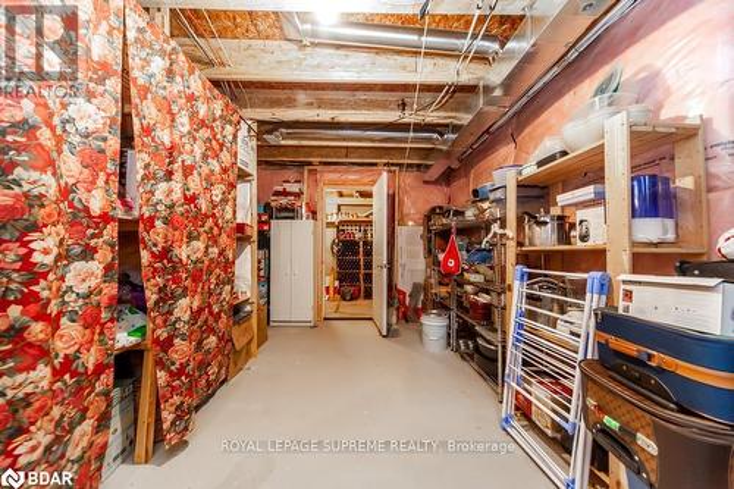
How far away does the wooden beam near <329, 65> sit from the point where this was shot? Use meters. 2.506 m or so.
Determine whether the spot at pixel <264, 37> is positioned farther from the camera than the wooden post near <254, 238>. nope
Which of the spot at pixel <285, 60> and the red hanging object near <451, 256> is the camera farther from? I'd go with the red hanging object near <451, 256>.
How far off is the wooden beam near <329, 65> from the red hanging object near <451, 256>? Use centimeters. Roughly 186.5 cm.
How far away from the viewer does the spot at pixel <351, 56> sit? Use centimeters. Maybe 249.2 cm.
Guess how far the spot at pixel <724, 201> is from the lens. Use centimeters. Its depth is about 149.7 cm.
